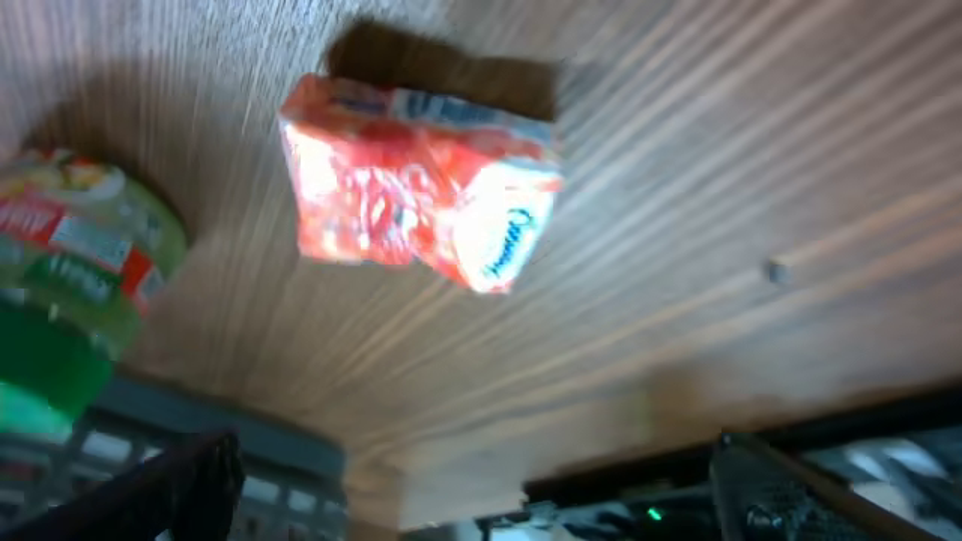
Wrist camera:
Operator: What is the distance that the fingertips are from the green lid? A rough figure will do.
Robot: 14 cm.
